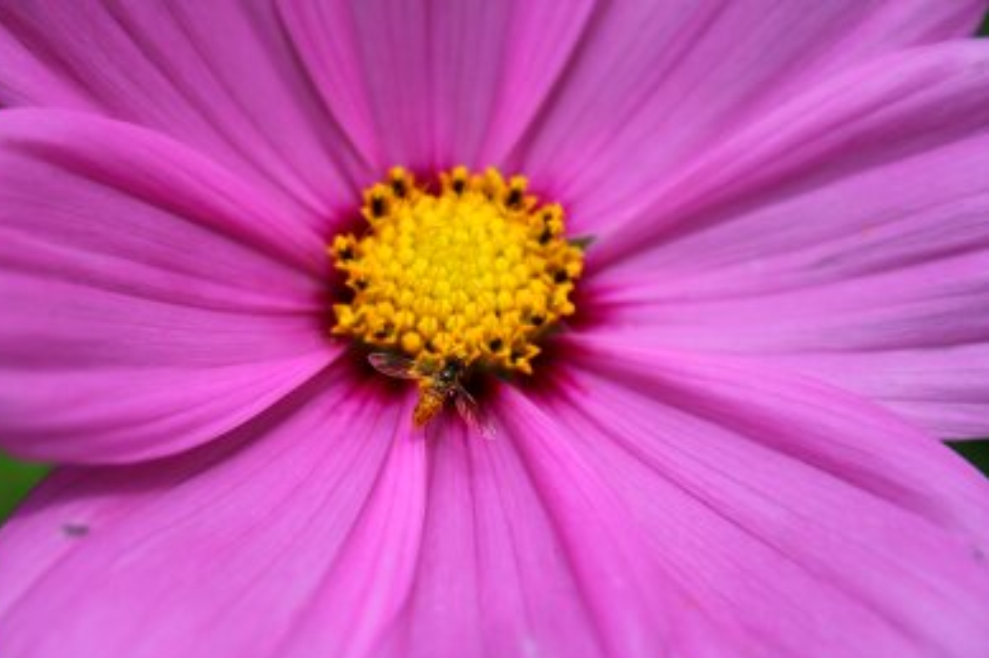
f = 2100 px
- the flower disc floret real width: 1.6 centimeters
